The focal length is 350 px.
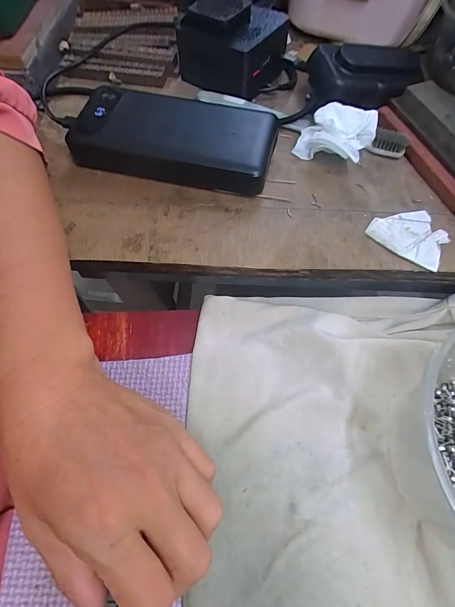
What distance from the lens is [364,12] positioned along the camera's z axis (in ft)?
1.076

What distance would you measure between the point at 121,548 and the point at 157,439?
44mm

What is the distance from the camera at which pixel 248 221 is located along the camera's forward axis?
0.262 m

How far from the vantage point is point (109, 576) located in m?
0.133

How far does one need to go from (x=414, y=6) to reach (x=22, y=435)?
1.460ft

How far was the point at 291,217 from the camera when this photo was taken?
10.34 inches

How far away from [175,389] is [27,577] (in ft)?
0.402

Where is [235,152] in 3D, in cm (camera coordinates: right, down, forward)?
(0.6, -11.1, 25.5)

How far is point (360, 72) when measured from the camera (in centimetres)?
28.1

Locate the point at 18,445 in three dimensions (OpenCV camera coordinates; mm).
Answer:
(-90, 61, 150)

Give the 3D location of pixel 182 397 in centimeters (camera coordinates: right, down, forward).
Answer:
(-3.0, 6.2, 22.9)

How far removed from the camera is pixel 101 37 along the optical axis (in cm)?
34.9

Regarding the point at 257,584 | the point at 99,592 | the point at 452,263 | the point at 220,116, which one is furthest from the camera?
the point at 220,116

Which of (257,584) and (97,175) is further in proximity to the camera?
(97,175)

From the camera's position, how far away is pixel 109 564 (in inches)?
5.16

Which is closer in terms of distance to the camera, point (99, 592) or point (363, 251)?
point (99, 592)

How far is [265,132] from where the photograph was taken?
0.880 feet

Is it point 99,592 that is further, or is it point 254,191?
point 254,191

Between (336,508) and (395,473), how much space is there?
4.4 cm

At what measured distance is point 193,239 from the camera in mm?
253

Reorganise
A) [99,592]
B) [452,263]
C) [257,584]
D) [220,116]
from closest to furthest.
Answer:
1. [99,592]
2. [257,584]
3. [452,263]
4. [220,116]

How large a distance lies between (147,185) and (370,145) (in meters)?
0.186
